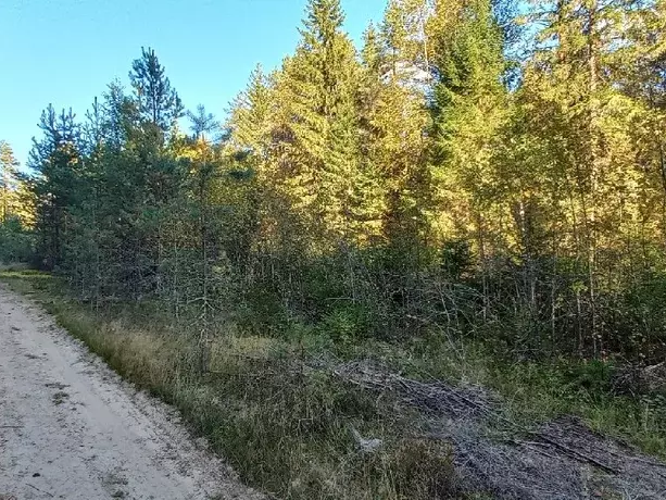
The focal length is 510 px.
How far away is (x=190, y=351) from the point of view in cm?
732

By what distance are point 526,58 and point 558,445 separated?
36.5 feet

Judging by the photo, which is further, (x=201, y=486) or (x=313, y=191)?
(x=313, y=191)

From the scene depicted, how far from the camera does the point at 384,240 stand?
12296 mm

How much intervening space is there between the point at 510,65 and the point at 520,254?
13553 mm

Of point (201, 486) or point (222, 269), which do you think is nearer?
point (201, 486)

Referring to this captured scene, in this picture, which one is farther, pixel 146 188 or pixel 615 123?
pixel 146 188

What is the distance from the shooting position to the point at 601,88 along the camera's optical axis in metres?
8.74

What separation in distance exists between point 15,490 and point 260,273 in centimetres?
862

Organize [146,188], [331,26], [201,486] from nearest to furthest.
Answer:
[201,486], [146,188], [331,26]

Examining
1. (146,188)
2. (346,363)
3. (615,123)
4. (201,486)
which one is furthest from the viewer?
(146,188)

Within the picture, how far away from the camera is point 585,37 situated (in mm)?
9559

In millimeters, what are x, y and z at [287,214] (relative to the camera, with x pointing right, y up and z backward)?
(-1068, 813, -11773)

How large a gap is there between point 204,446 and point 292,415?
0.89 m

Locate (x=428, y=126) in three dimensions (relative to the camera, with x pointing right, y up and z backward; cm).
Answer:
(375, 489, -2055)

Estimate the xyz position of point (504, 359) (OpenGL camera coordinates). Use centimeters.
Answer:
(276, -177, -844)

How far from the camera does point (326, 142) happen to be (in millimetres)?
18495

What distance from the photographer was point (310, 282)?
11.9 metres

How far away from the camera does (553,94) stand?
8586 millimetres

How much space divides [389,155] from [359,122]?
1.81m

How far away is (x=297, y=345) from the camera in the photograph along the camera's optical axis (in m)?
8.18

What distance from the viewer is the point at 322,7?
18.7 metres

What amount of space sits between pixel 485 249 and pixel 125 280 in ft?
29.2
